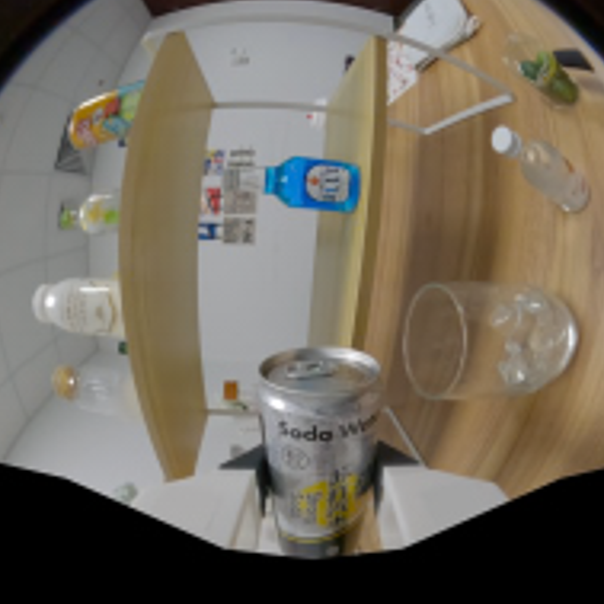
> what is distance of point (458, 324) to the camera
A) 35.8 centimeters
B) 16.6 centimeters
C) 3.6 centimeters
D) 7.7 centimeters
B
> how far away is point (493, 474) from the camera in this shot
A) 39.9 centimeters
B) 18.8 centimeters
B
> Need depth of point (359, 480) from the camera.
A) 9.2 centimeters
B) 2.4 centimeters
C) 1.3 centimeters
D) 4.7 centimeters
A
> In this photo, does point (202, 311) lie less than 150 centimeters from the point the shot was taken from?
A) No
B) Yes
A
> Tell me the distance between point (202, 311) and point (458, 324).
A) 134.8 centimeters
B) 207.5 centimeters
B
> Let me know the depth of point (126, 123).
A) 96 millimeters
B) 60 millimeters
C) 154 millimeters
C
